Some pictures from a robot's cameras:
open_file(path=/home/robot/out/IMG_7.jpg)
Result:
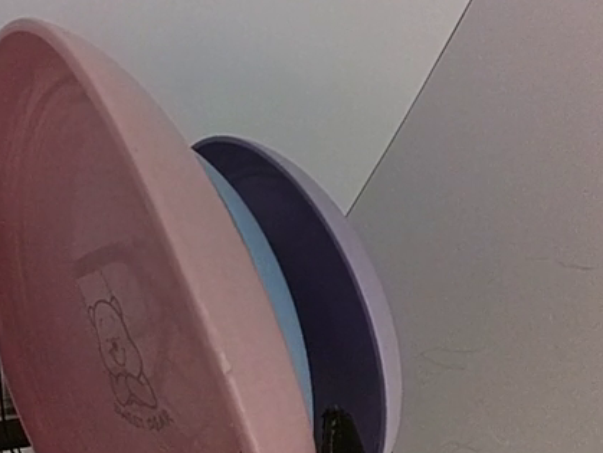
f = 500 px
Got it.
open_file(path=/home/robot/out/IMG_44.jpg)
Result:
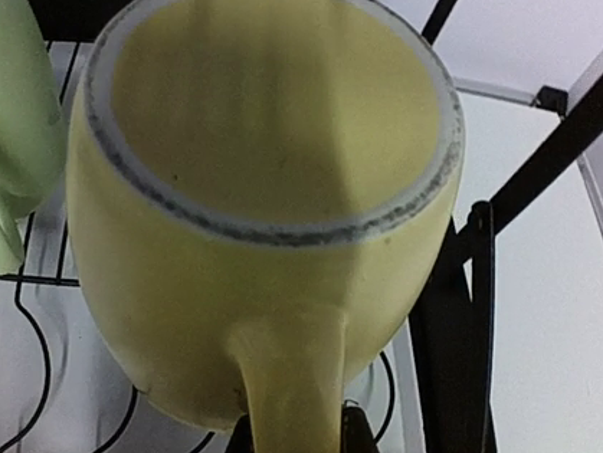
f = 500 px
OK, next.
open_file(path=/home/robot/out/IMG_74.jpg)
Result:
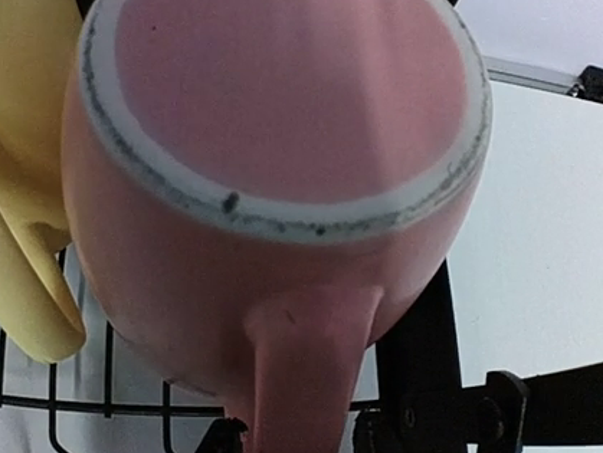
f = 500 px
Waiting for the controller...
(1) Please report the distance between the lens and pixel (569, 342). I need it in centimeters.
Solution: 20.0 centimeters.
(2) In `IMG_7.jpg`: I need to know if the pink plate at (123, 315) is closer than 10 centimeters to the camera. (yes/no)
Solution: No.
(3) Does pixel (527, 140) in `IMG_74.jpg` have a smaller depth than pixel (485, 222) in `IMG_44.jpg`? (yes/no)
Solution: No.
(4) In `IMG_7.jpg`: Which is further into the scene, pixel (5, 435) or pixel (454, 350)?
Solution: Pixel (454, 350).
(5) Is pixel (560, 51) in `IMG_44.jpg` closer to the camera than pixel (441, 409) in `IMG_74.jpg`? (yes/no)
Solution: No.
